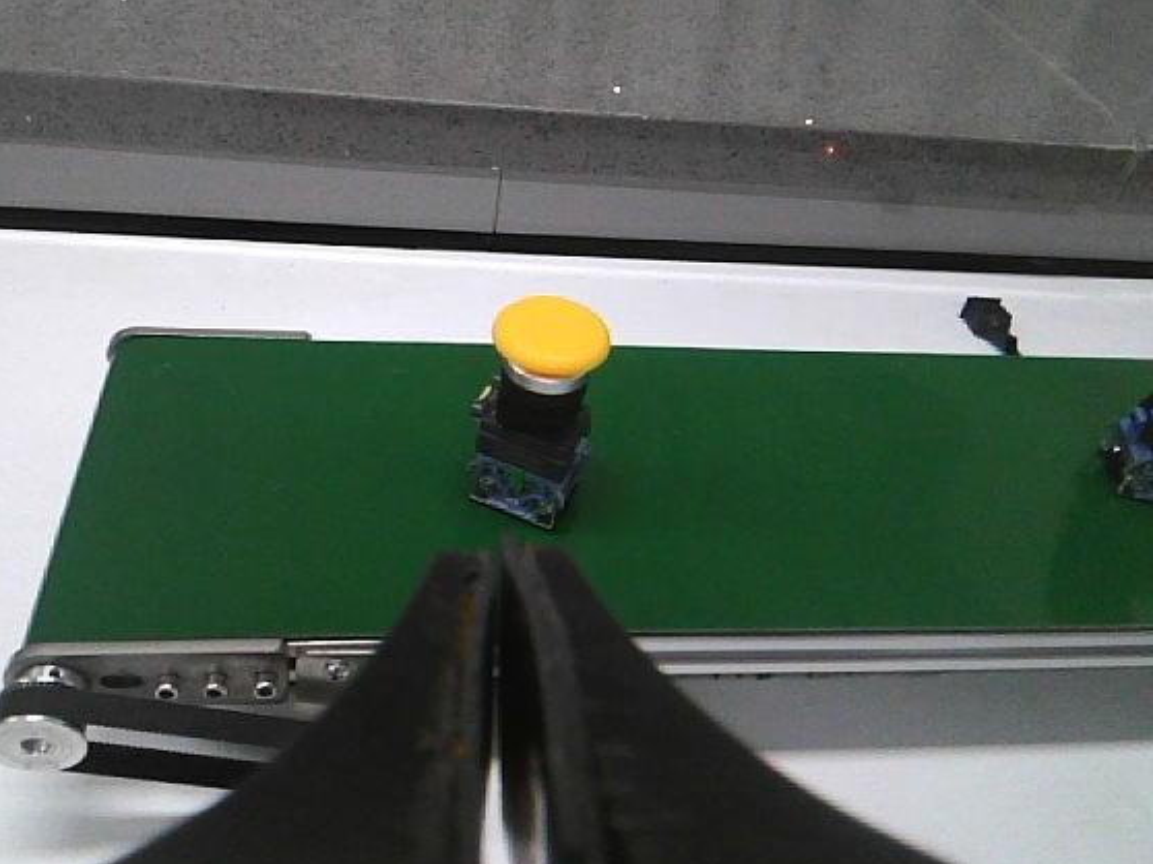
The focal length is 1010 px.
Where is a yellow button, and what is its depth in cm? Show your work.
Pixel: (548, 335)
Opposite edges: (494, 336), (608, 336)
Apparent span = 608 − 494 = 114 px
Actual span ≈ 3.6 cm
Distance from the camera = focal length × actual span ÷ apparent span = 1010 × 3.6 ÷ 114 = 31.9 cm
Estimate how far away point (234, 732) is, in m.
0.30
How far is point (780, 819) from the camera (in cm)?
6.5
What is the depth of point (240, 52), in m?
0.57
